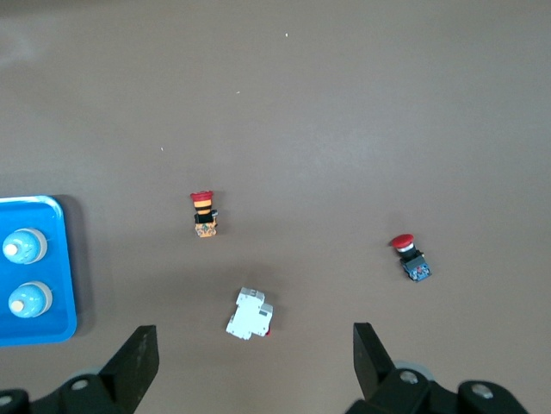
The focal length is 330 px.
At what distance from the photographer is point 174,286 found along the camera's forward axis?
1.998ft

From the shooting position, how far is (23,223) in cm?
60.3

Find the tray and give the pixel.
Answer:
[53, 263]

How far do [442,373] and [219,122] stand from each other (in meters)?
0.611

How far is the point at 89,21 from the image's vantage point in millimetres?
574

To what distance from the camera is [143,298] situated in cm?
61.2

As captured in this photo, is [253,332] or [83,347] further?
[83,347]

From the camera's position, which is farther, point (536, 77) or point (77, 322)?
point (77, 322)

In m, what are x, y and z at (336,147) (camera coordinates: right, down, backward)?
(0.103, -0.107, -0.583)

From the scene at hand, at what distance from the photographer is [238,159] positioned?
589 millimetres

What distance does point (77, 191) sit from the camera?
599mm

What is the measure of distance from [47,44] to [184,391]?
2.209 ft

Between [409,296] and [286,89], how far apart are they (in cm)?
42.9

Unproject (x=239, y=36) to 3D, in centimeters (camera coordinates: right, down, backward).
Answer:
(-6.5, -29.5, -57.0)

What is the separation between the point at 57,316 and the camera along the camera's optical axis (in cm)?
61.5

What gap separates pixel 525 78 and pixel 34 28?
33.61 inches

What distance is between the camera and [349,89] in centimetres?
57.3
